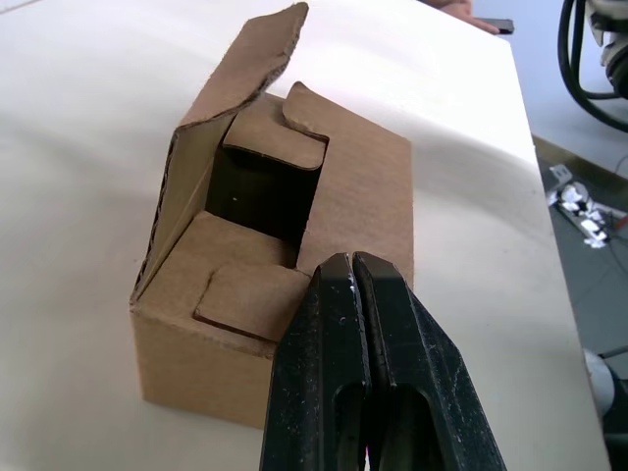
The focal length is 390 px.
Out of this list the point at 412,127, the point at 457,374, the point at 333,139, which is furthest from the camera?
the point at 412,127

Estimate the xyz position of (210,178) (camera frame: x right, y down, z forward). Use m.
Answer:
(-0.033, -0.018, 0.122)

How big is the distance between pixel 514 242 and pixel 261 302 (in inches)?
7.35

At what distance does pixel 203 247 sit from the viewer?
0.318ft

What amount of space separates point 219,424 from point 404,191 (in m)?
0.094

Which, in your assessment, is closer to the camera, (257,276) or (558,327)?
(257,276)

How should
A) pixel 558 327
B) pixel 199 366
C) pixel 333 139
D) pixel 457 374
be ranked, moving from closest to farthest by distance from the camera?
pixel 457 374 → pixel 199 366 → pixel 333 139 → pixel 558 327

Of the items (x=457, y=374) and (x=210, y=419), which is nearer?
(x=457, y=374)

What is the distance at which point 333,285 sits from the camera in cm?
7.5

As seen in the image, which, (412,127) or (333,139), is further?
(412,127)

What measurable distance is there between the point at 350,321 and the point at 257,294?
0.105 ft

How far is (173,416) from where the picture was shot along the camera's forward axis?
4.41 inches

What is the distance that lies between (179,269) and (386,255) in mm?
56

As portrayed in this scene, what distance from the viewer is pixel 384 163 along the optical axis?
0.138 metres

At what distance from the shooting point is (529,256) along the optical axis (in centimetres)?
22.0

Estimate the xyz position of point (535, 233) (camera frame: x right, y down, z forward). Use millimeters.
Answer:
(136, -1, 237)

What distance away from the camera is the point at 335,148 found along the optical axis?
13.2 cm

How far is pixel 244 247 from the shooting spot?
0.102 m

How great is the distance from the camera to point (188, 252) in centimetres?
9.4

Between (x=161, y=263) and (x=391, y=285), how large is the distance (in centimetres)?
5.2

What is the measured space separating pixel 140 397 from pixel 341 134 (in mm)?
107

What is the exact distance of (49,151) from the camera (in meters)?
0.172

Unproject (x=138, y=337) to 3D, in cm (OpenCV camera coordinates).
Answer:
(-4.1, 2.4, 9.0)
